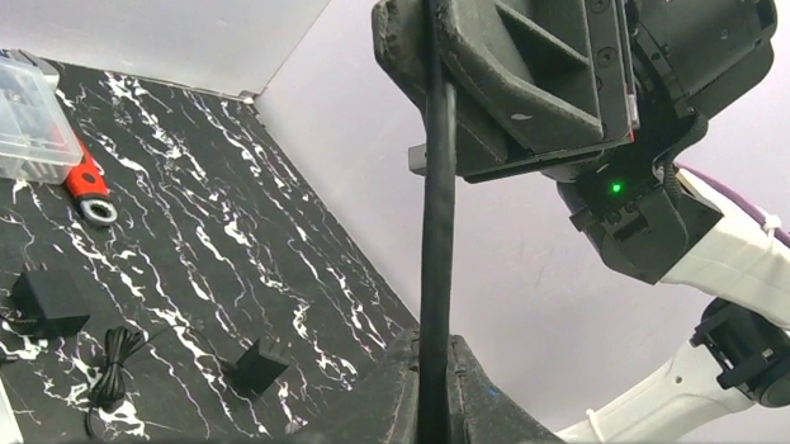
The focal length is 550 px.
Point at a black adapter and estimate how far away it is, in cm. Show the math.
Pixel: (45, 296)
Opposite edges: (47, 270), (52, 338)
Span in the image = sqrt((52 - 47)^2 + (338 - 270)^2) = 68 px
Actual span ≈ 5.6 cm
Distance from the camera = focal length * actual span / span in the image = 550 * 5.6 / 68 = 45.3 cm
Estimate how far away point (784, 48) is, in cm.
67.9
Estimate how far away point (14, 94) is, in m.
0.51
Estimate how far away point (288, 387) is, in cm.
58.1
